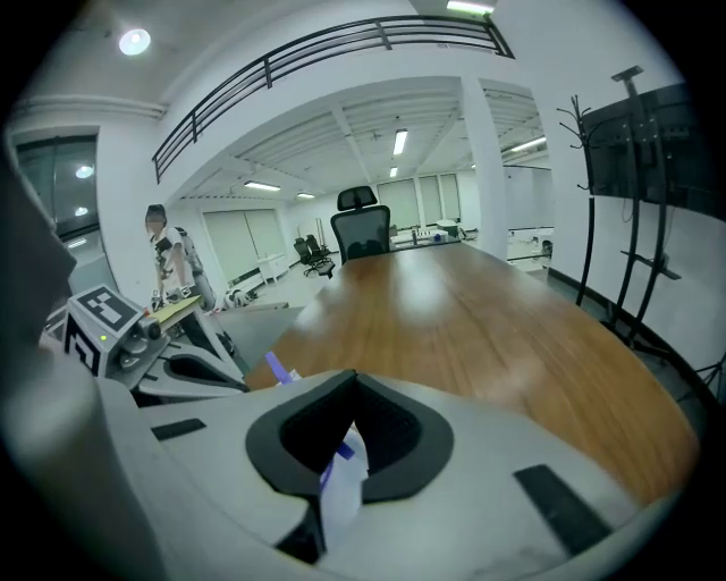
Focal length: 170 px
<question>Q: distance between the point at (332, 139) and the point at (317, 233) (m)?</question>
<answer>3.54</answer>
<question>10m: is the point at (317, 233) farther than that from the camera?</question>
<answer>No.</answer>
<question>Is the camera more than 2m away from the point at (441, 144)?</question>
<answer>Yes.</answer>
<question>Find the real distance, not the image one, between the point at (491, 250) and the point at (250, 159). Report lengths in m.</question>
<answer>3.80</answer>
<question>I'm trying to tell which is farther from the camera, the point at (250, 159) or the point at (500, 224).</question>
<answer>point at (250, 159)</answer>
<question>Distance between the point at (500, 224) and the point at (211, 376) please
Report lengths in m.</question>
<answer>2.17</answer>
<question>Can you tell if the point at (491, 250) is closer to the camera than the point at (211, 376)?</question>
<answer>No.</answer>
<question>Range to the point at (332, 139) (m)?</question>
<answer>2.41</answer>
